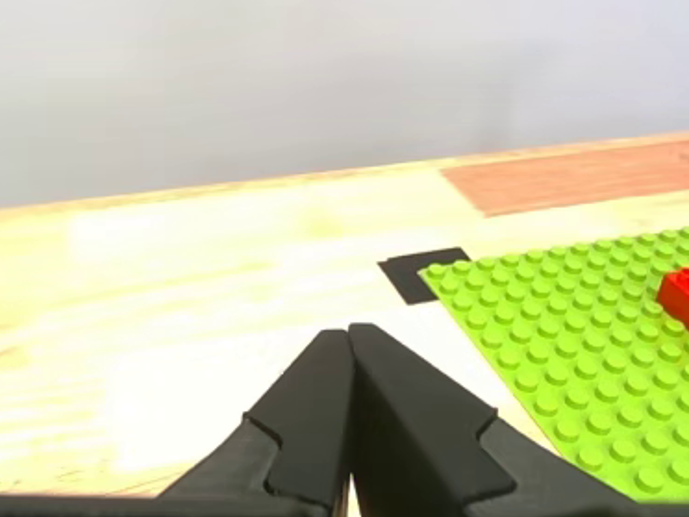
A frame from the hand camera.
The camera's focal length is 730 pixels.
Depth-wise, which is further back, pixel (269, 50) or pixel (584, 401)? Pixel (269, 50)
Check the photo: how much farther is pixel (338, 139) than pixel (239, 12) in cm? 15.5 cm
So how far away from us is pixel (288, 141) in this picture in cm? 109.0 cm
How far does the camera sit from pixel (484, 414) in cm? 7.7 cm
Looking at this photo, what's the depth of pixel (112, 184) in cm? 102.2 cm
